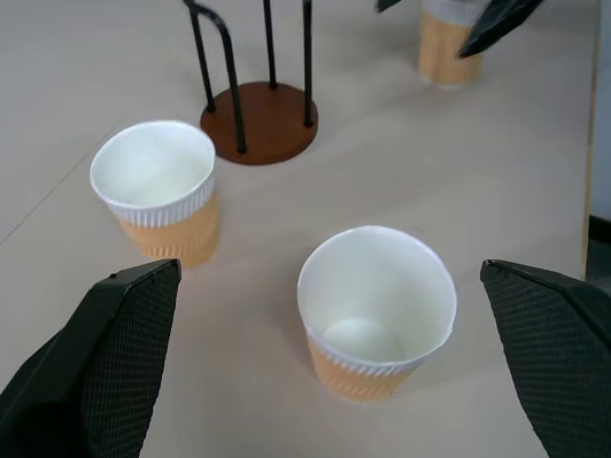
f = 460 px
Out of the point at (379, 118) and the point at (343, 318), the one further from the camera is the point at (379, 118).
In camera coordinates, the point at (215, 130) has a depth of 40.5 centimeters.
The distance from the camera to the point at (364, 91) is 43.8 centimeters.
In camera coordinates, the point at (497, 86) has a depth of 43.9 centimeters.
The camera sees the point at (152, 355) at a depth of 8.3 centimeters.
